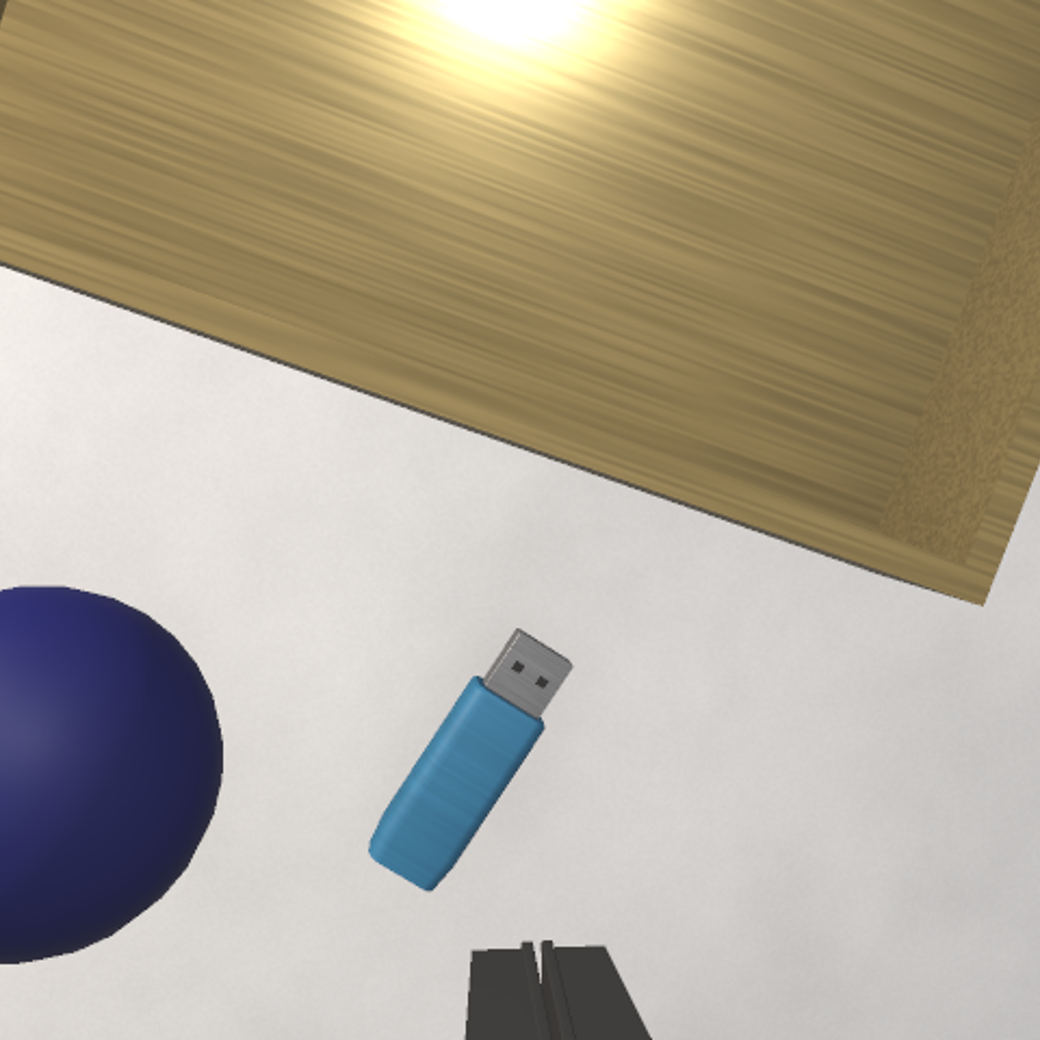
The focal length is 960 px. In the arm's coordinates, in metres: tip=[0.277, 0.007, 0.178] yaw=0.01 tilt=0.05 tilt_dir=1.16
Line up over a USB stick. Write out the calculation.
USB stick: at (469, 763)
Spot straight below the gripper: (474, 748)
Error right in the image ≈ -0.001 m
Error up in the image ≈ -0.003 m
Image right, in the arm's axes = (cos(yaw), sin(yaw)) = (cos(0.01), sin(0.01)) = (1.000, 0.010)
Image up, in the arm's axes = (-sin(yaw), cos(yaw)) = (-0.010, 1.000)
Move = error right × image right + error up × image up = -0.001 × (1.000, 0.010) + (-0.003) × (-0.010, 1.000) = (-0.001, -0.003) m
Goal = tip + move = (0.277, 0.007) + (-0.001, -0.003) = (0.276, 0.004) m
Distance to move = √((-0.001)² + (-0.003)²) = 0.003 m
Lined up before moving (within 0.02 m)? 0.003 < 0.02, so yes
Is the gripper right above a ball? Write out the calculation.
Ball: at (22, 774)
Spot straight below the gripper: (474, 748)
Error right in the image ≈ -0.063 m
Error up in the image ≈ 0.014 m (measured in the arm's xy plane; from this camera angle, the point appears below the landing spot)
Image right, in the arm's axes = (cos(yaw), sin(yaw)) = (cos(0.01), sin(0.01)) = (1.000, 0.010)
Image up, in the arm's axes = (-sin(yaw), cos(yaw)) = (-0.010, 1.000)
Move = error right × image right + error up × image up = -0.063 × (1.000, 0.010) + 0.014 × (-0.010, 1.000) = (-0.063, 0.013) m
Goal = tip + move = (0.277, 0.007) + (-0.063, 0.013) = (0.214, 0.020) m
Distance to move = √((-0.063)² + 0.013²) = 0.064 m
Lined up (within 0.02 m)? 0.064 ≥ 0.02, so no
